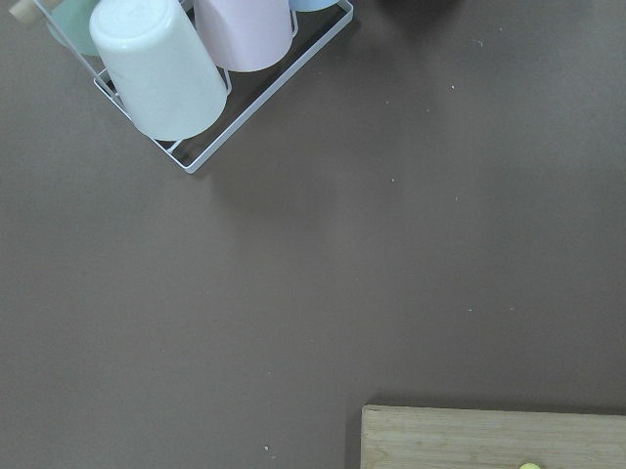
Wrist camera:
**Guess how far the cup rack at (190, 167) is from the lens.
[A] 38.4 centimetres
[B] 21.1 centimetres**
A

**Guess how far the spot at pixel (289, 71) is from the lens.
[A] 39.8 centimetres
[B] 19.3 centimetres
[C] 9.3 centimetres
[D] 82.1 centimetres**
A

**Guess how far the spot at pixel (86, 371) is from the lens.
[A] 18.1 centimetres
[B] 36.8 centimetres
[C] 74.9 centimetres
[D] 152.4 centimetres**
B

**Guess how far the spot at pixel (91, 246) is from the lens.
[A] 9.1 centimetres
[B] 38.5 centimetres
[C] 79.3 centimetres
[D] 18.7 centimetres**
B

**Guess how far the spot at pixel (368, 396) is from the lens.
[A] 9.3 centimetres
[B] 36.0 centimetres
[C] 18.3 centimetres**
B

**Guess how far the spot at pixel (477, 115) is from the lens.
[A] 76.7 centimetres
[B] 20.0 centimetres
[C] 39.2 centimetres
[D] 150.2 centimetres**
C

